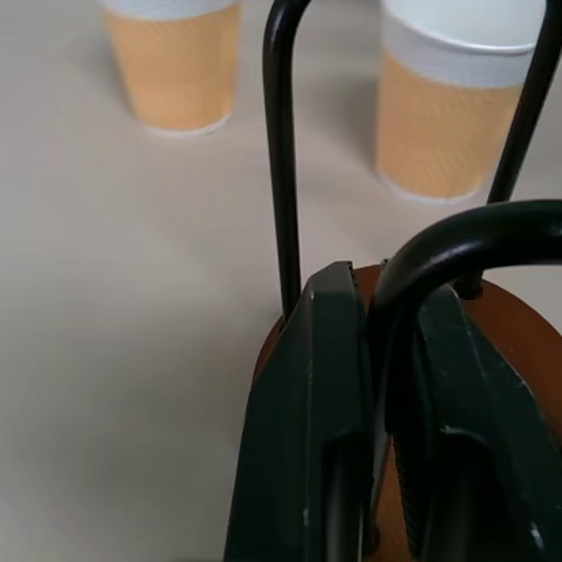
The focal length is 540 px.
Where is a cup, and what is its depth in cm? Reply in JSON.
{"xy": [169, 53], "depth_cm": 25.0}
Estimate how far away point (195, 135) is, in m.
0.292
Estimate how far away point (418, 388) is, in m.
0.065
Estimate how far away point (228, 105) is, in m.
0.299
